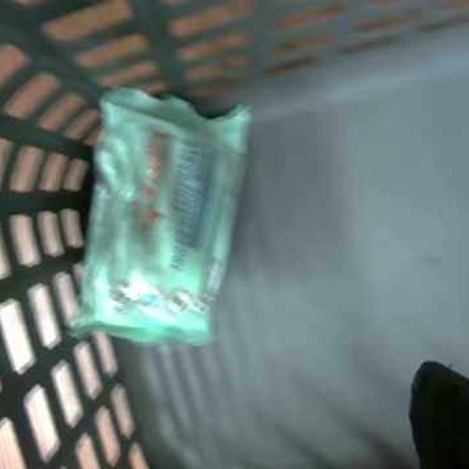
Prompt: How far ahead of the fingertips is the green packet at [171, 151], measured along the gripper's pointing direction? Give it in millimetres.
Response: The forward distance from the fingertips along the gripper's pointing direction to the green packet at [171, 151] is 126 millimetres.

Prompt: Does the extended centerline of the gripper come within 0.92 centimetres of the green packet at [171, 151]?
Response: Nope

